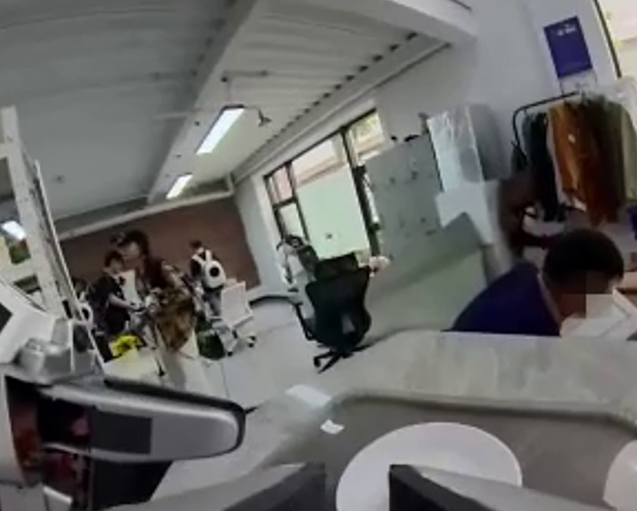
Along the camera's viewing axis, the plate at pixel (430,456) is 0.27 metres out.
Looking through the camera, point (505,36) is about 2.42 metres away.
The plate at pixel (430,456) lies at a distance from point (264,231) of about 5.02 metres.
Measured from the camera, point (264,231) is 5.17 metres away.
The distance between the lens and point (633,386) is 0.24 metres.
